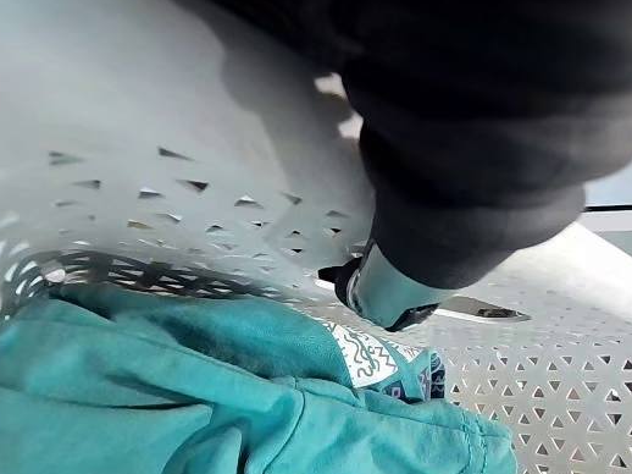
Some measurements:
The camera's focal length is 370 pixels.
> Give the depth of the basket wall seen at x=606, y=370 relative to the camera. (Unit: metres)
~0.22 m
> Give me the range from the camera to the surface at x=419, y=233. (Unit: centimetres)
~9 cm
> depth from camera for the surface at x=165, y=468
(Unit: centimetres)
~12 cm
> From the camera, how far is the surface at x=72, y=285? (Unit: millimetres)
~148 mm
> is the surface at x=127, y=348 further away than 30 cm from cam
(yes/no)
no
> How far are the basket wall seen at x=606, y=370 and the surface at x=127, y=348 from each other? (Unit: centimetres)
~26 cm
